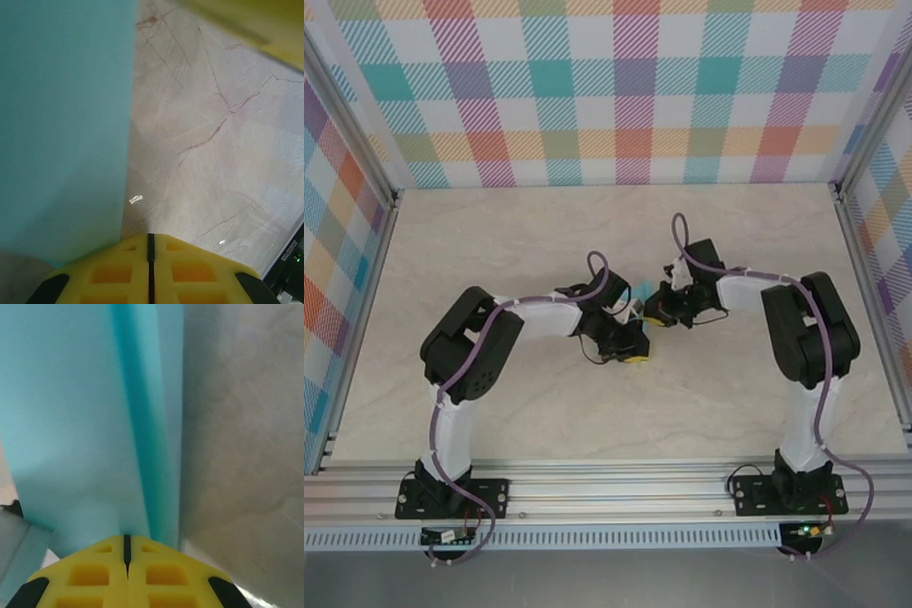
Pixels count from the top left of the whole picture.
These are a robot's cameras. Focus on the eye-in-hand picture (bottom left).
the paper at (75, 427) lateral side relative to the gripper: Left.
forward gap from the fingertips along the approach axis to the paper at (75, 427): 0.5in.
